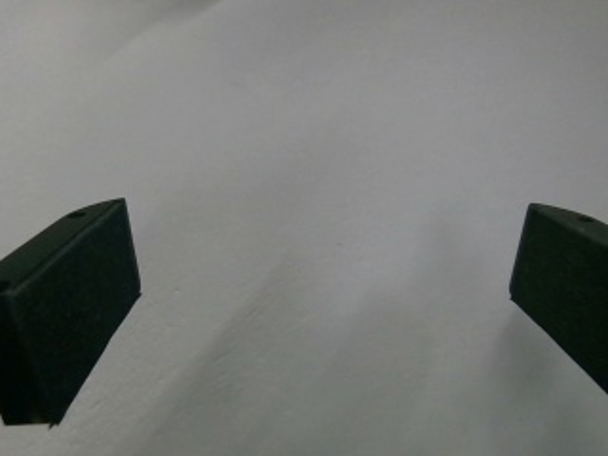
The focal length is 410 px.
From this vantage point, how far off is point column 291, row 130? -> 168 millimeters
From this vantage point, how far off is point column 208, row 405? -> 120 millimeters
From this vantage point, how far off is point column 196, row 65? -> 195 millimeters
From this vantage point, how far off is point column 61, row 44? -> 217 millimeters
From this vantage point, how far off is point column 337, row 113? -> 170 millimeters
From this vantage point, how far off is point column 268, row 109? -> 175 millimeters
